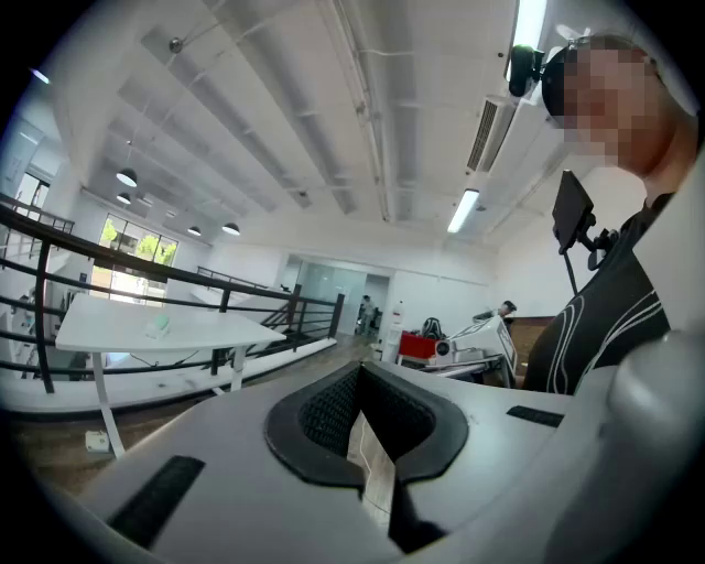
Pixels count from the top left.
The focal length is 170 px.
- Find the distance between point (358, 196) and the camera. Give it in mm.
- 4419 millimeters.
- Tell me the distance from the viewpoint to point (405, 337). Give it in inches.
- 131.9 inches.
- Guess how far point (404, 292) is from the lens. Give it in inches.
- 173.9 inches.
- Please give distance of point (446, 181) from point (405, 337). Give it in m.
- 3.387 meters.
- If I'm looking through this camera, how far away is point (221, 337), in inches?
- 33.2 inches.
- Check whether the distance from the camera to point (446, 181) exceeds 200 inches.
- Nope.
